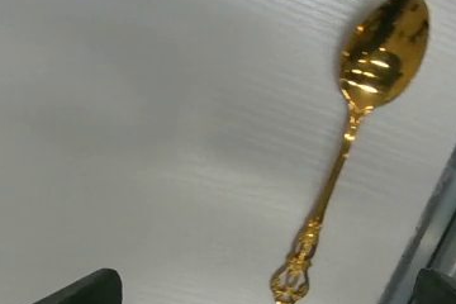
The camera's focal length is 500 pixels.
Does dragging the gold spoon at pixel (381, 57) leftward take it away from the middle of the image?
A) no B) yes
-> A
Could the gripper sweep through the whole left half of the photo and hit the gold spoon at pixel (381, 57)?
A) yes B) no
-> B
